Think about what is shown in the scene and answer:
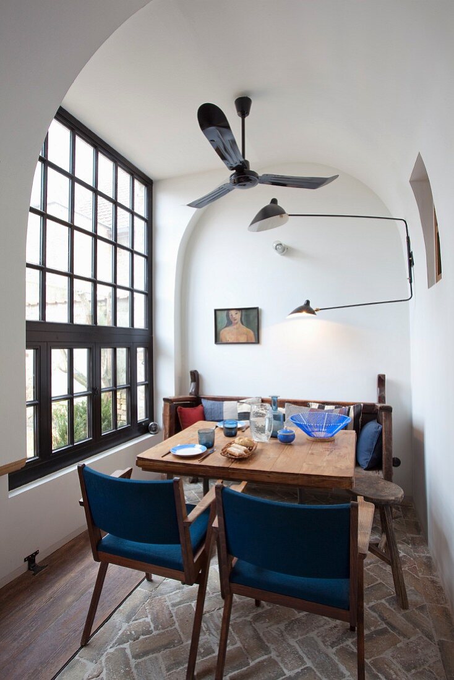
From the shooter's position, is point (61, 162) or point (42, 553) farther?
point (61, 162)

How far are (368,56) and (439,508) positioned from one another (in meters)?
2.60

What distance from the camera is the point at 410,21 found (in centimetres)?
150

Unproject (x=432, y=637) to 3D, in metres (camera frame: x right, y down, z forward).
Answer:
(0.99, 1.44, 1.73)

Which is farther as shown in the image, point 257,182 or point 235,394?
point 235,394

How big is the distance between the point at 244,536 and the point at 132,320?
2913 millimetres

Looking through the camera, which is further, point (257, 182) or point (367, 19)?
point (257, 182)

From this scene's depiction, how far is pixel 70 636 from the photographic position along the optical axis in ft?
5.82

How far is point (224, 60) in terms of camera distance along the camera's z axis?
7.65 feet

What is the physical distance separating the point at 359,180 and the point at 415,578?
349 cm

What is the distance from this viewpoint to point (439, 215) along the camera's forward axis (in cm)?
192

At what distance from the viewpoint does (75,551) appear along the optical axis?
2572 millimetres

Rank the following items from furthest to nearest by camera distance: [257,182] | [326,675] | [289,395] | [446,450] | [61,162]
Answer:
[289,395]
[61,162]
[257,182]
[446,450]
[326,675]

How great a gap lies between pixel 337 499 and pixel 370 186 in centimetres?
311

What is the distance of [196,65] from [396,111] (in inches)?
52.3

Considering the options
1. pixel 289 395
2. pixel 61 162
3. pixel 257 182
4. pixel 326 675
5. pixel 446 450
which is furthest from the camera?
pixel 289 395

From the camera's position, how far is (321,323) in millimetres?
3809

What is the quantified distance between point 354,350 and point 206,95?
263 centimetres

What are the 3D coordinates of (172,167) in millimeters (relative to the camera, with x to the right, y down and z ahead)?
(-594, -1875, 3879)

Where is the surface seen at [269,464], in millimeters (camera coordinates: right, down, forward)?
(223, 647, 1858)

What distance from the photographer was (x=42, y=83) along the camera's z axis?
1769 mm

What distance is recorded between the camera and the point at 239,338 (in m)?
4.09

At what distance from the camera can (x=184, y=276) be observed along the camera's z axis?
4359mm
